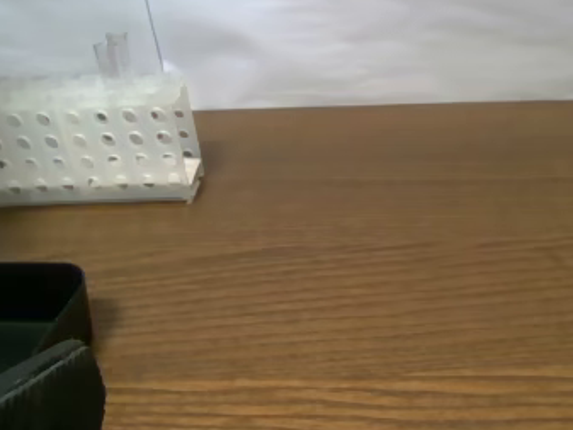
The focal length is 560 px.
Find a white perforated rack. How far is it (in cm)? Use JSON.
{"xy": [62, 140], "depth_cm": 43.5}
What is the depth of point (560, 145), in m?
0.534
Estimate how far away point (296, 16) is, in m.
0.572
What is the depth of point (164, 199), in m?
0.466
